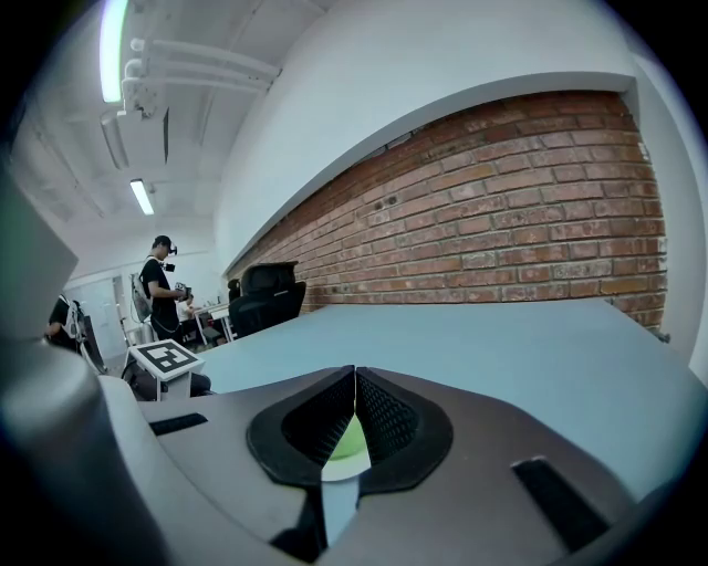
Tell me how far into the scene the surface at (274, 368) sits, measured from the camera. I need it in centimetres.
Its depth is about 35.0 centimetres.

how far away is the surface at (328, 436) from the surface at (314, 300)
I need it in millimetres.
Straight line: 1067 millimetres.

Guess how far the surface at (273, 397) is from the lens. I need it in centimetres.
The depth is 6.5 centimetres.

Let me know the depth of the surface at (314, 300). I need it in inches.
Its depth is about 43.6 inches.

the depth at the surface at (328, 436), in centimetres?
I'd say 7.4 centimetres.

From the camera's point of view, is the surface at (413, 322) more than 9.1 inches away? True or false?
true

